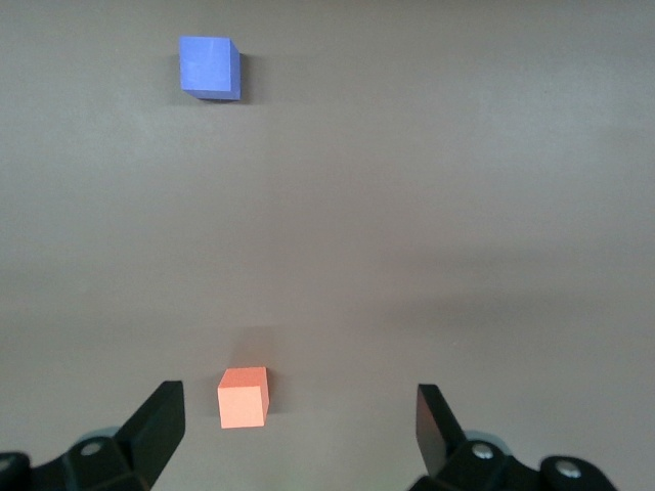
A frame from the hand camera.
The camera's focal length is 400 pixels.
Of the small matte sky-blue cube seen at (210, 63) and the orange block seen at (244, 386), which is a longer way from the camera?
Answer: The orange block.
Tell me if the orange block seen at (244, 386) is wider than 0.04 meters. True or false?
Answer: True.
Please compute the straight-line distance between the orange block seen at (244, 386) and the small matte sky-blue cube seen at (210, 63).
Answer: Around 0.423 meters.
